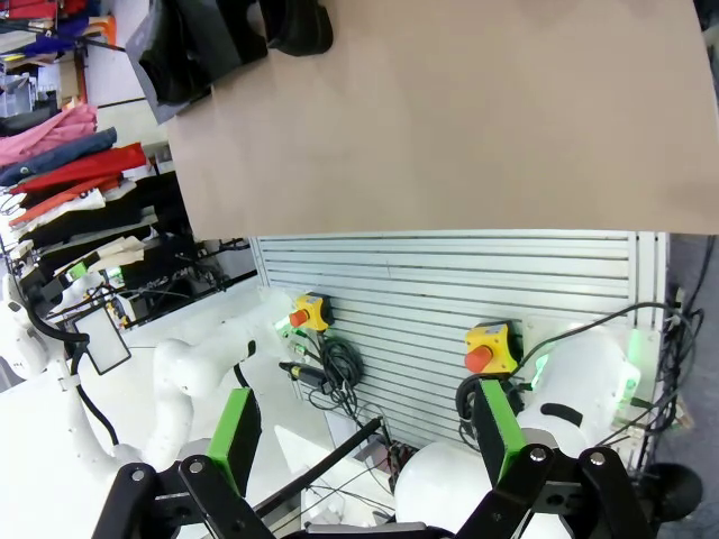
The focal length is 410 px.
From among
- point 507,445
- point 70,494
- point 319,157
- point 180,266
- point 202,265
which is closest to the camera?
point 507,445

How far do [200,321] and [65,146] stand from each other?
1.242 metres

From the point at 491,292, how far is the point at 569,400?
26.7 cm

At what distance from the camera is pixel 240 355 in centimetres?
100.5

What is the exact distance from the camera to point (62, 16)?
2757 mm

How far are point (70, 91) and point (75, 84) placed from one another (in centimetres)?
11.5

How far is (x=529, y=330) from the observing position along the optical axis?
66.0cm

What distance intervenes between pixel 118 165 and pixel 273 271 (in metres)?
1.301

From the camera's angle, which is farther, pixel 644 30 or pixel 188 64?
pixel 188 64

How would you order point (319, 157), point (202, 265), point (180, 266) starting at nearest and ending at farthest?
point (319, 157), point (180, 266), point (202, 265)

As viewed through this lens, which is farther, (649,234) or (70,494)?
(70,494)

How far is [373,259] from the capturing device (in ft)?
2.865

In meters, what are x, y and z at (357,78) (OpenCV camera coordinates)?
(-0.003, -0.295, 0.556)

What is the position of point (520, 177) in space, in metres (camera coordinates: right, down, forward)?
(0.193, -0.119, 0.455)

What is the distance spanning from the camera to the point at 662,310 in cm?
48.8

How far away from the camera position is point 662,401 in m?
0.509

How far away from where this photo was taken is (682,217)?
0.334 metres

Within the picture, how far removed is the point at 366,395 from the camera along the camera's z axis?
1.066 meters

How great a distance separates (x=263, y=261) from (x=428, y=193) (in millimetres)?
738

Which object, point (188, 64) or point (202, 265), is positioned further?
point (202, 265)

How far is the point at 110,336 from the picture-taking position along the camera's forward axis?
1070mm

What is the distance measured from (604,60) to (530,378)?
527mm

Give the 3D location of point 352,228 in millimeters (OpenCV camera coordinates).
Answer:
(-13, -82, 682)
